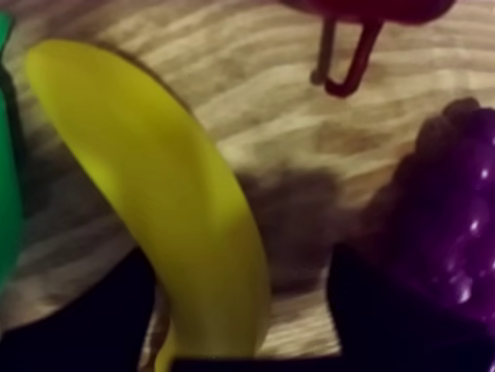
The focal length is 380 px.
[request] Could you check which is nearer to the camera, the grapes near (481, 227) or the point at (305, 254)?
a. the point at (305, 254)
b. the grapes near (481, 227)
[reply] b
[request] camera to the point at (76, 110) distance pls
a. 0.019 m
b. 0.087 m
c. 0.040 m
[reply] b
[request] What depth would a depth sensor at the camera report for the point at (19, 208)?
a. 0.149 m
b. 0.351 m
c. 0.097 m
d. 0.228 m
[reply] c
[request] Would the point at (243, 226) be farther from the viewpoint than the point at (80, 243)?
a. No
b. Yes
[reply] a
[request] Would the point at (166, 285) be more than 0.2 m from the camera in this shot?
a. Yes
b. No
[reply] b
